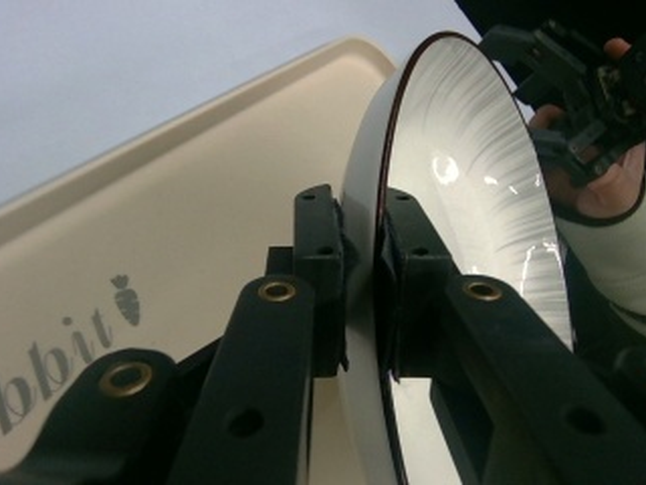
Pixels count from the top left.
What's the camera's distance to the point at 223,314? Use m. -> Around 0.191 metres.
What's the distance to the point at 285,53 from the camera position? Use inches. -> Around 10.9 inches.
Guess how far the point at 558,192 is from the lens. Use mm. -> Around 344 millimetres.
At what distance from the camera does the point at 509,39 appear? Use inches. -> Around 12.0 inches.
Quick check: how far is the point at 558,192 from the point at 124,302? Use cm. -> Around 32.2 centimetres.
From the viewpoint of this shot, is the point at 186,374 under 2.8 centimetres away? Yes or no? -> No.
